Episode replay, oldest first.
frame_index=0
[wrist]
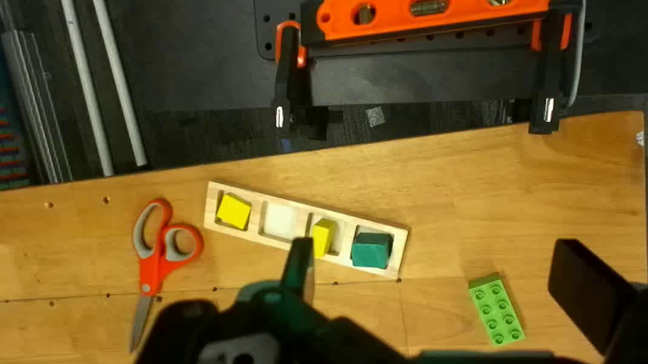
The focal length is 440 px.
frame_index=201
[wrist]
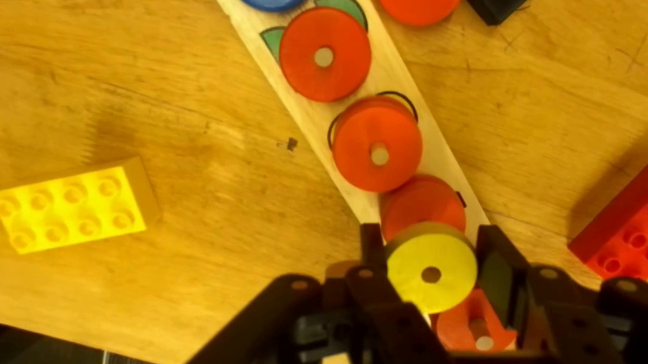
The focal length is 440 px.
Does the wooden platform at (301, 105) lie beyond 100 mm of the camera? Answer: yes
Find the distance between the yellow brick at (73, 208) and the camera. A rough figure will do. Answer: 208 mm
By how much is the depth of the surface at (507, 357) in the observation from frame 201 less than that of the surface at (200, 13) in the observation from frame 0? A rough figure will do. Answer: 367 mm
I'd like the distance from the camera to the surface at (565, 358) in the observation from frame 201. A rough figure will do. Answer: 82 mm
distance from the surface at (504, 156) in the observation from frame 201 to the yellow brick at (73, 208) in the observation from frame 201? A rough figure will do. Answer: 201 mm
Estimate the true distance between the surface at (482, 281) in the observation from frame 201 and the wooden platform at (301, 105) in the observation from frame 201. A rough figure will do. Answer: 105 mm
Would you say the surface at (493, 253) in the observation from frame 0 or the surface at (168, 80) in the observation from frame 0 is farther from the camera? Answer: the surface at (168, 80) in the observation from frame 0
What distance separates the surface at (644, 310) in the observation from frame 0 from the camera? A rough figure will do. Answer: 102 mm
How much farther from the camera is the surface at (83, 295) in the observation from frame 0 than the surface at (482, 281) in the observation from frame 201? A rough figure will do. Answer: 409 mm
